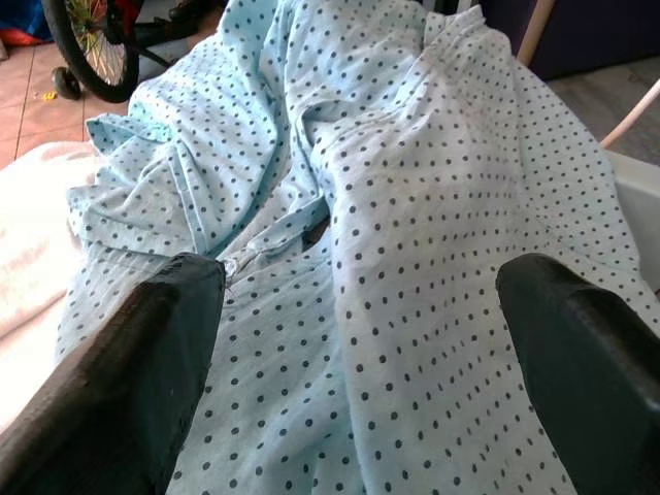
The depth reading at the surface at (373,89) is 16 centimetres.
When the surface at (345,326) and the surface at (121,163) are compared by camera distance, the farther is the surface at (121,163).
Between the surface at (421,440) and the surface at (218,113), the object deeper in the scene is the surface at (218,113).
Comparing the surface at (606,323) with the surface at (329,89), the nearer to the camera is the surface at (606,323).
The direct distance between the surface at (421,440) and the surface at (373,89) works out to 12 centimetres.
